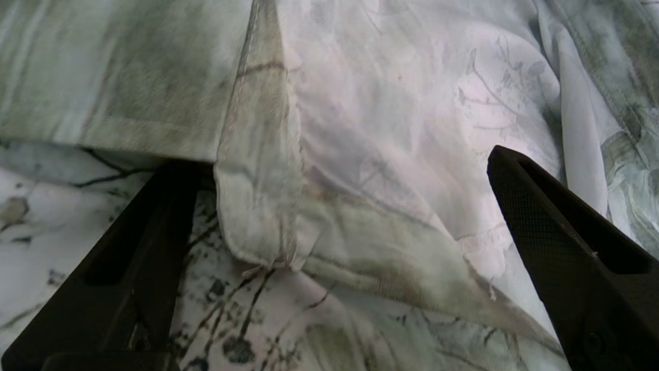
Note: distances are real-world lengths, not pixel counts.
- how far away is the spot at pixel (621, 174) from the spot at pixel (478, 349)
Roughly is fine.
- approx. 0.12 m
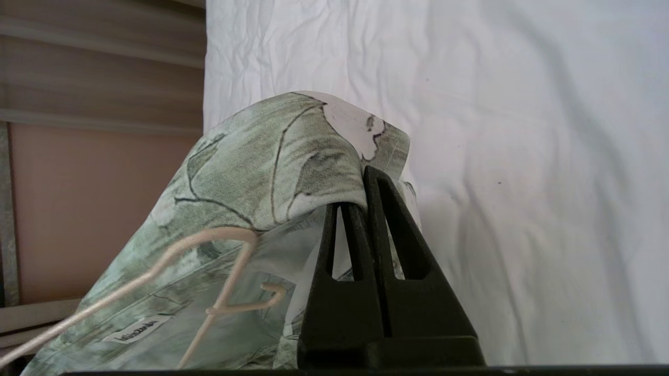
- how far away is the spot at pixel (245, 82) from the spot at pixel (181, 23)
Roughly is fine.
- approx. 1.09 m
